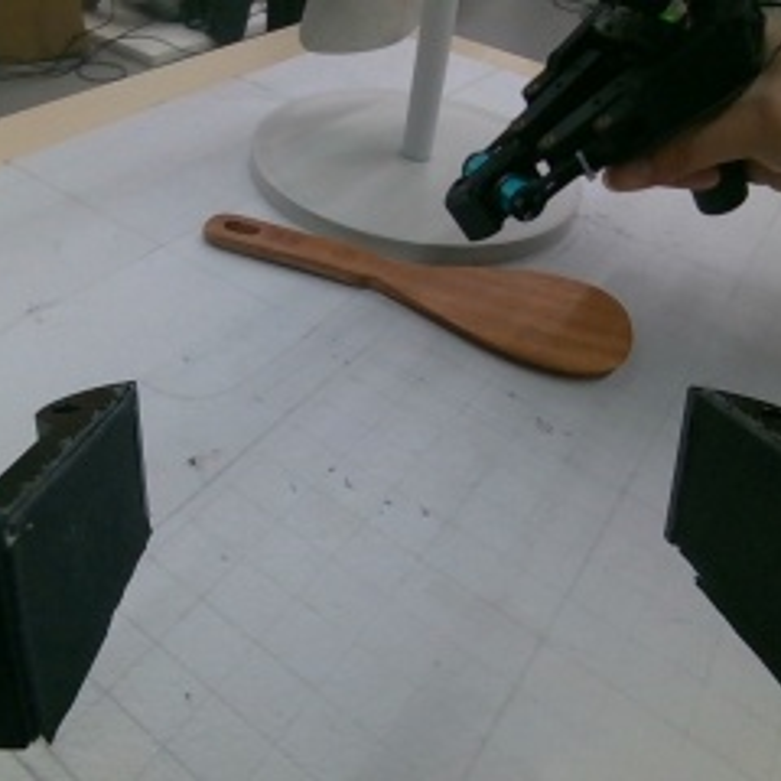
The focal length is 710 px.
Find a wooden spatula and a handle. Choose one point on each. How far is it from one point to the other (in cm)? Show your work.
Wooden spatula: pixel (541, 317), depth ~ 34.1 cm
Handle: pixel (239, 235), depth ~ 36.5 cm
Offset in the image plane ~ 15.6 cm
Depth offset = 36.5 - 34.1 = 2.4 cm
Total distance = sqrt(offset in the image plane**2 + depth offset**2) = sqrt(15.6**2 + 2.4**2) = 15.8 cm
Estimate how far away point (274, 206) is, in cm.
40.2
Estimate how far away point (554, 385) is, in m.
0.317
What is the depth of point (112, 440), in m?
0.088
